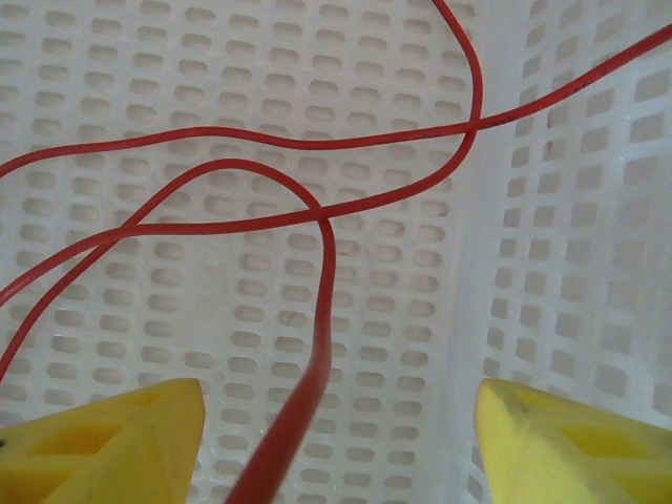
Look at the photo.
Robot self-check: advance 10 cm in gripper direction; still short of the white basket at x=523, y=272?
Answer:
no
How big is the sideways gap from the hand to the white basket at x=523, y=272, and which way?
Answer:
5.8 cm to the right
